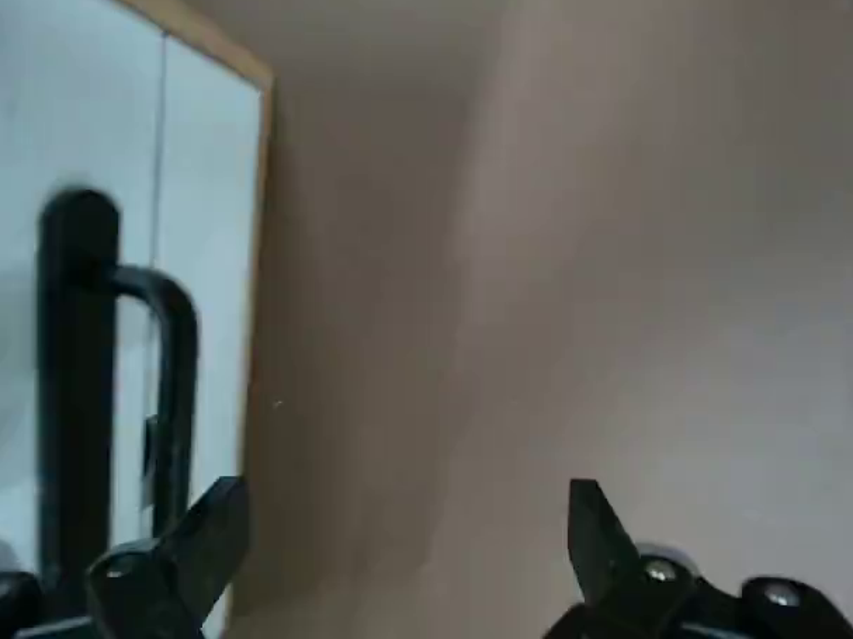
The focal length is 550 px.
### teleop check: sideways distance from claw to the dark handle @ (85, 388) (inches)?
Left 3.9 in.

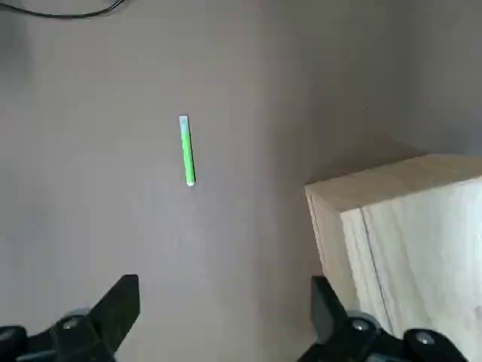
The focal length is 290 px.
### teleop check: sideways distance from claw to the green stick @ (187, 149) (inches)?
Left 4.1 in.

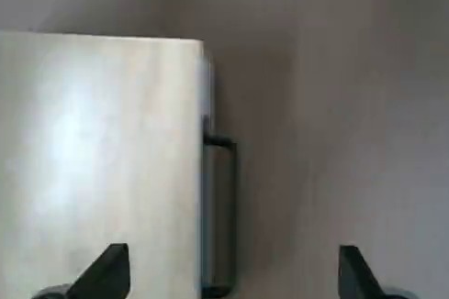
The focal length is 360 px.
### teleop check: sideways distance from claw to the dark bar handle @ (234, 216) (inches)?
Left 1.0 in.

